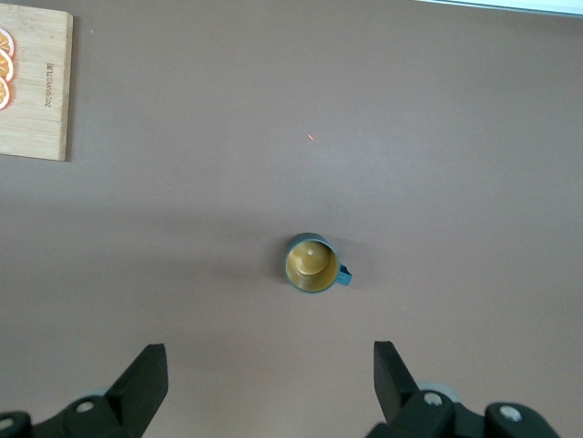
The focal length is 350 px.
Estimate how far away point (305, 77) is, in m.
0.577
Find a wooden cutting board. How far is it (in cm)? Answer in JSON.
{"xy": [33, 120], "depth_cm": 57.6}
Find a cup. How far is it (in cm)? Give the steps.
Position in the image: (314, 268)
Endpoints: (294, 238), (326, 289)
Span in pixels = sqrt((326 - 294)**2 + (289 - 238)**2) = 60 px
Real span ~ 9.9 cm
Depth = focal length * real span / span in pixels = 350 * 9.9 / 60 = 57.8 cm
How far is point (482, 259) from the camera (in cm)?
60.1
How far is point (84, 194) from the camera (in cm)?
59.9
